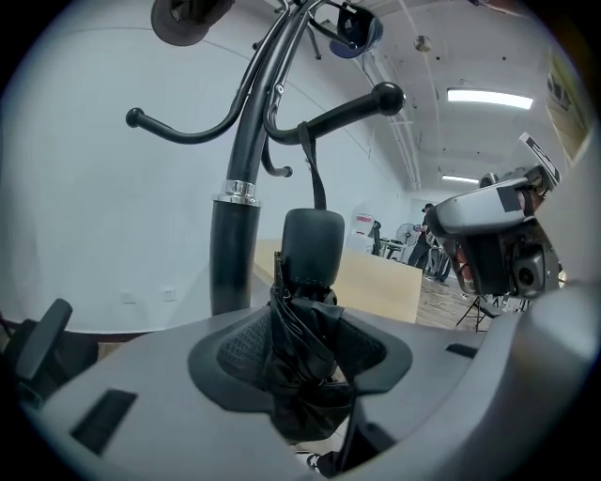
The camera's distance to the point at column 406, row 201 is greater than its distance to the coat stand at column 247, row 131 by 4.92 metres.
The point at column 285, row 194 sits 1.24 metres from the camera.
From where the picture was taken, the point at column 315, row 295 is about 0.10 metres away.
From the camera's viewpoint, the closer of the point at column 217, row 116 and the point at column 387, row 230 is the point at column 217, row 116.
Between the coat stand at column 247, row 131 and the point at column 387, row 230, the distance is 4.58 metres.
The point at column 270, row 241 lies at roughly 1.14 metres from the camera.
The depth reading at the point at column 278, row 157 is 1.10 metres.
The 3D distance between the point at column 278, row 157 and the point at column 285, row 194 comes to 0.33 metres.
